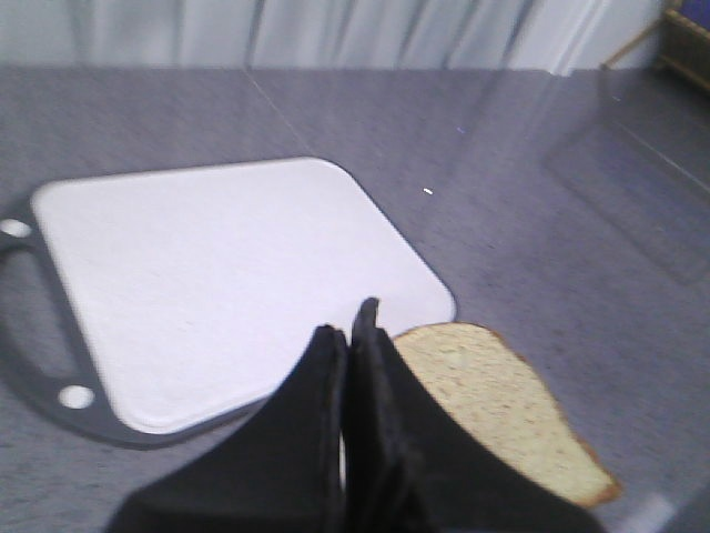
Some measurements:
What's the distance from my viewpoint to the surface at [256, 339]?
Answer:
406 millimetres
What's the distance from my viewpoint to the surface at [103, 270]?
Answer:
406 millimetres
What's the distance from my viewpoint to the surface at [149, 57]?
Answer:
637 millimetres
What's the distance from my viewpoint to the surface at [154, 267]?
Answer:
424 millimetres
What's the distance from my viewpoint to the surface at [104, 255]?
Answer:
416 millimetres
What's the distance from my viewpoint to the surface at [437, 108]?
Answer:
815 millimetres
